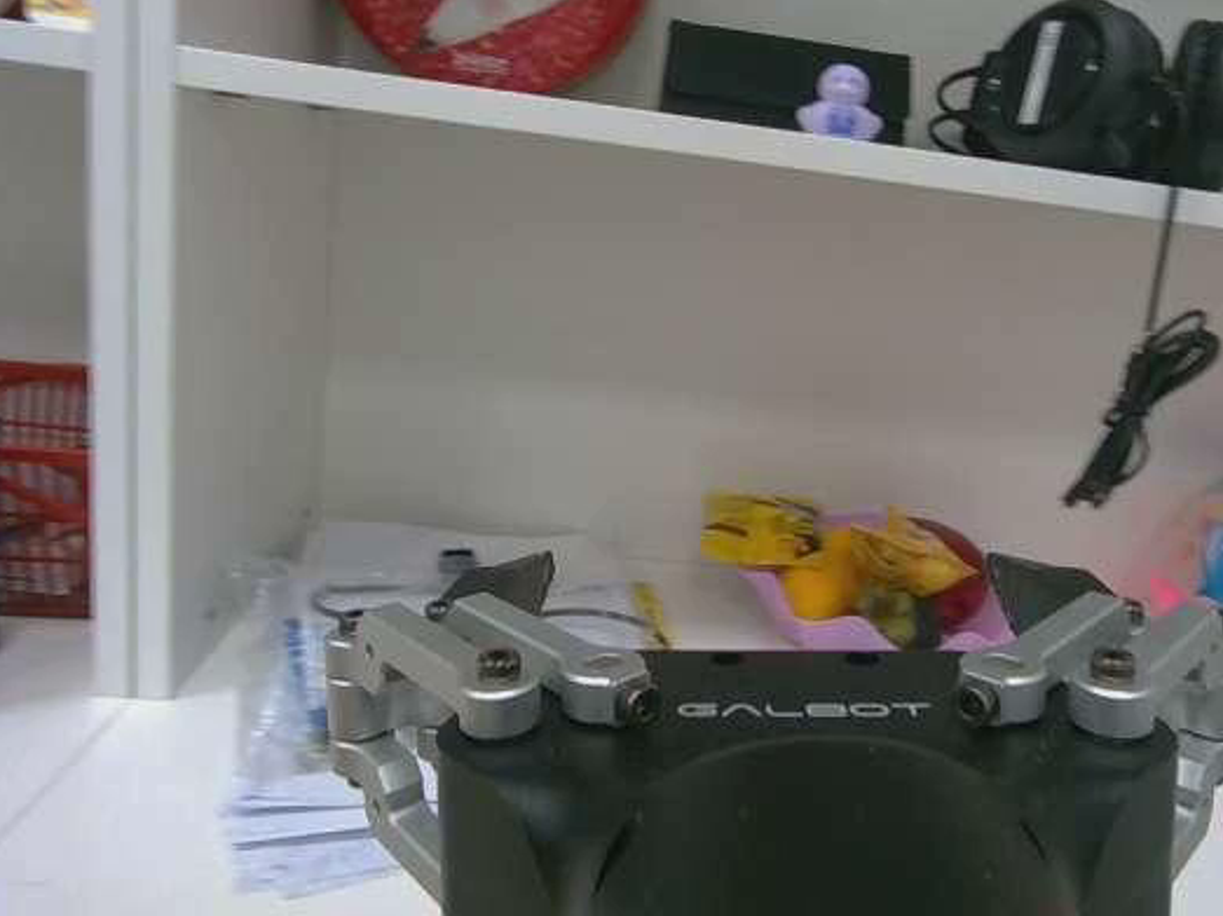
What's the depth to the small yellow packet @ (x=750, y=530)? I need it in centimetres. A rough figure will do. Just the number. 66
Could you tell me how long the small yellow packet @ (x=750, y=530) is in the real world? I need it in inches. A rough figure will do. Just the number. 3
